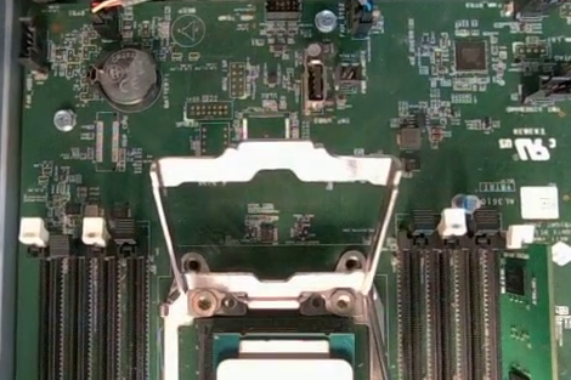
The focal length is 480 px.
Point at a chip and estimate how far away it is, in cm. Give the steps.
Location: (469, 51)
Edge pixels: (470, 40), (470, 71)
Span in the image = 71 - 40 = 31 px
Physical span: about 1.1 cm
Depth = focal length * physical span / span in the image = 480 * 1.1 / 31 = 17.0 cm
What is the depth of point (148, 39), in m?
0.175
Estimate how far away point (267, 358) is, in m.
0.150
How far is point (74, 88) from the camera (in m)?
0.174
